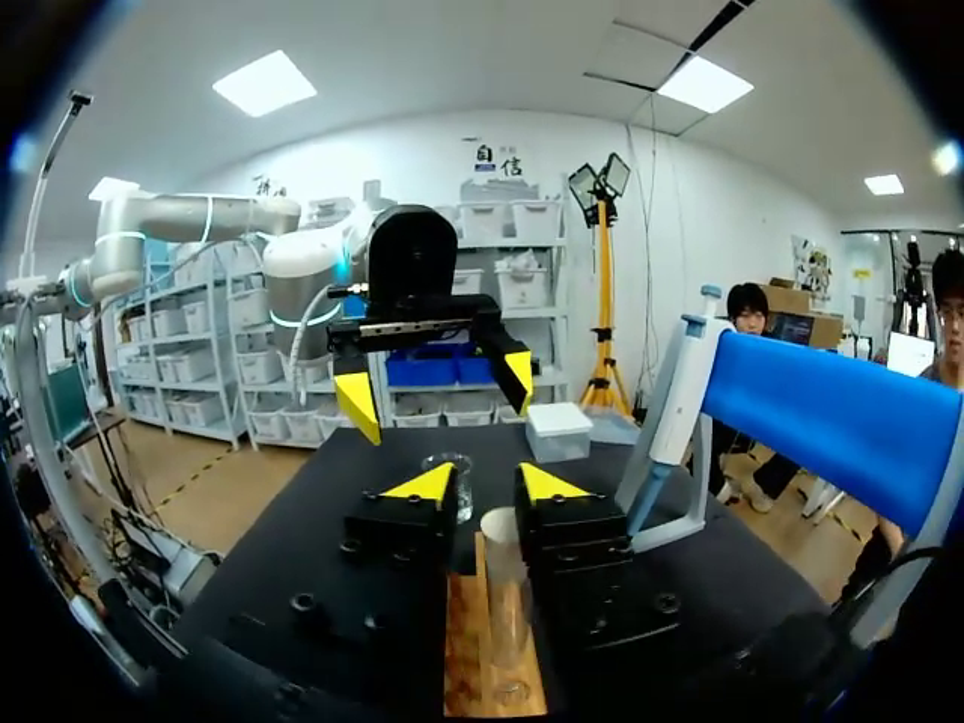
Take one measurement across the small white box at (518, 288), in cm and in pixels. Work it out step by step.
Actual size: about 28.4 cm
Endpoints: (500, 290), (548, 287)
Size in the image = sqrt((548 - 500)^2 + (290 - 287)^2) = 48 px
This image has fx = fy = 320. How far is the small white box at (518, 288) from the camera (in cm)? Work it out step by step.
Depth = focal length * actual size / size in the image = 320 * 28.4 / 48 = 189.3 cm
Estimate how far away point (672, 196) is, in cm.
224.5
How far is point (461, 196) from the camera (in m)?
2.184
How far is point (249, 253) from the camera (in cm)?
169.6
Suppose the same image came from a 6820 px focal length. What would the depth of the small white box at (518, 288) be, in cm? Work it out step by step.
Depth = focal length * actual size / size in the image = 6820 * 28.4 / 48 = 4035.2 cm
